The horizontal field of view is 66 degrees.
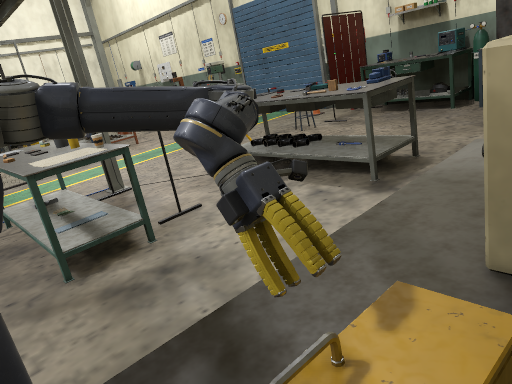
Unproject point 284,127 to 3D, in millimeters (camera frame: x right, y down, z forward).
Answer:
(564, -1277, 7824)

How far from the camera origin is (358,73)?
300.75 inches

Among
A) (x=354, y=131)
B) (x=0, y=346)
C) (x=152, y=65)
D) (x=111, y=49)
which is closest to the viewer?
(x=0, y=346)

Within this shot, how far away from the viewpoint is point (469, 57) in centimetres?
663.4

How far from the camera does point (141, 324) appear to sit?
2.271m

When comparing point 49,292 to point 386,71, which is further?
point 386,71

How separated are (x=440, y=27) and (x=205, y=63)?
7.105 m

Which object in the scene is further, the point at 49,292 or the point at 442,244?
the point at 49,292

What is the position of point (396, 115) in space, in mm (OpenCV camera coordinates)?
(2412, -1313, 6785)

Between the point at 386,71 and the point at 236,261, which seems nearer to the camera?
the point at 236,261

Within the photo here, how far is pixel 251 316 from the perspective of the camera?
695 mm

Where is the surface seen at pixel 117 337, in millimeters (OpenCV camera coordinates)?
(-769, 808, 2195)

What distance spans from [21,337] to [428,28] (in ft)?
24.494

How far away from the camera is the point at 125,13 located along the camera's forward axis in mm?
14515

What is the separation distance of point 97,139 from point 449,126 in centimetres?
444.6

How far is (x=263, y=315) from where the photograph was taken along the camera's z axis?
2.268ft

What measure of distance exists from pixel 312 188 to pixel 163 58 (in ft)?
37.301

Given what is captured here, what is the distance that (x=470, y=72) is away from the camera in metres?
6.701

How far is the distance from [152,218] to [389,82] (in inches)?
107.51

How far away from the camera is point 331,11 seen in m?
8.216

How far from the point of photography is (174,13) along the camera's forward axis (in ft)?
40.460

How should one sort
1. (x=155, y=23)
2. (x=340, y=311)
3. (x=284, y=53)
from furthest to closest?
(x=155, y=23)
(x=284, y=53)
(x=340, y=311)

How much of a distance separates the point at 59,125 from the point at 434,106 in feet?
23.539
